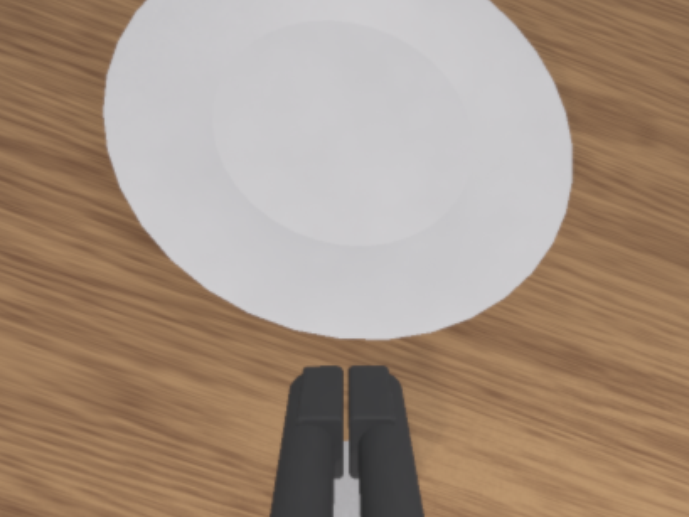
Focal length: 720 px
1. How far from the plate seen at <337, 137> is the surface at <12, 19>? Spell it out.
one hundred eighty-four millimetres
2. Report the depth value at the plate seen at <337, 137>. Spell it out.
three hundred eighty-eight millimetres
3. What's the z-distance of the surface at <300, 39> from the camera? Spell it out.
four hundred nine millimetres
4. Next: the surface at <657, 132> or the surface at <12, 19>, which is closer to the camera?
the surface at <12, 19>
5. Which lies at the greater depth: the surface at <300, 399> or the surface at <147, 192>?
the surface at <147, 192>
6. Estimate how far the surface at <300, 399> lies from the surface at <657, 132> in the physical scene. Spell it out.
three hundred seventy-two millimetres
